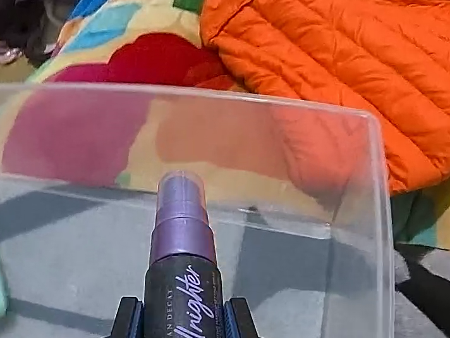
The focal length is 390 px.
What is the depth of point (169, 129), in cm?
19.3
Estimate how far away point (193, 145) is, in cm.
19.7
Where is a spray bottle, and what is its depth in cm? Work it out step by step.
Pixel: (184, 302)
Edges: (144, 289), (222, 292)
Apparent size = √((222 - 144)² + (292 - 289)²) = 78 px
Physical size ≈ 2.4 cm
Distance = focal length × physical size / apparent size = 390 × 2.4 / 78 = 12.0 cm
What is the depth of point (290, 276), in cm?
19.1
